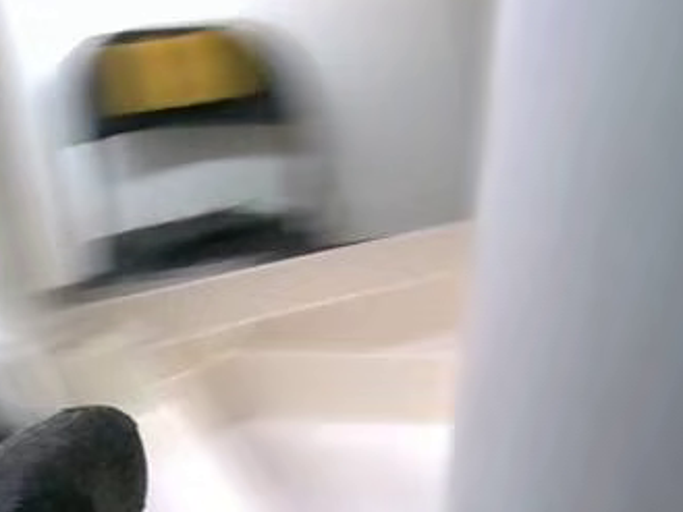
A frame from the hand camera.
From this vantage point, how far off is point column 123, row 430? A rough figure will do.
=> About 9 centimeters.
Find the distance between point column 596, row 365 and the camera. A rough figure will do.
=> About 6 centimeters.
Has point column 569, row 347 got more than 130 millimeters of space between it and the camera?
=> No.
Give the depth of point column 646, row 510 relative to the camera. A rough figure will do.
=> About 6 centimeters.
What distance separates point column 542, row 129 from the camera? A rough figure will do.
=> About 7 centimeters.
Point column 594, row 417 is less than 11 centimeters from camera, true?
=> Yes.
